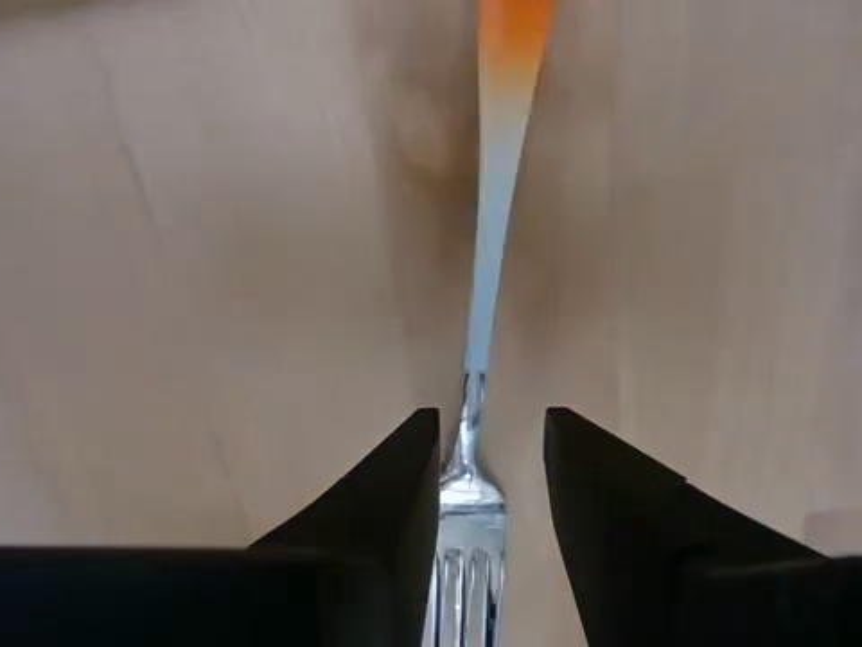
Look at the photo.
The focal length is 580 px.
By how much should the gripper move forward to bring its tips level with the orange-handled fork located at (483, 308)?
around 1.0 in
